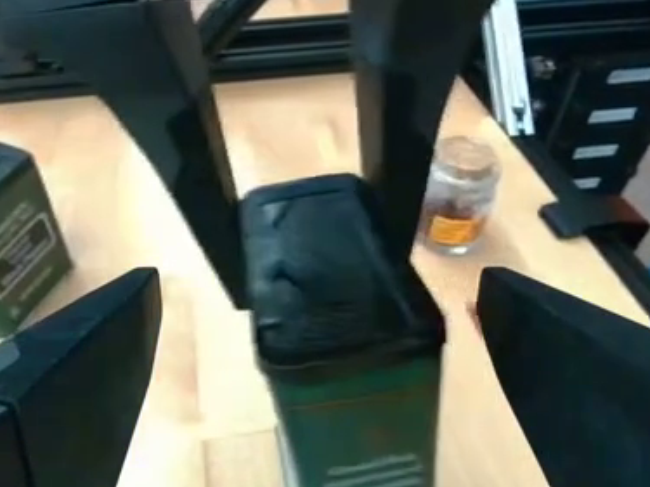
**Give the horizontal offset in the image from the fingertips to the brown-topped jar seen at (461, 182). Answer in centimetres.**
Measured sideways from the fingers, the position of the brown-topped jar seen at (461, 182) is 9.2 cm to the right.

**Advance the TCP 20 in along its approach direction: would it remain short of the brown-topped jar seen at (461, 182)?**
nope

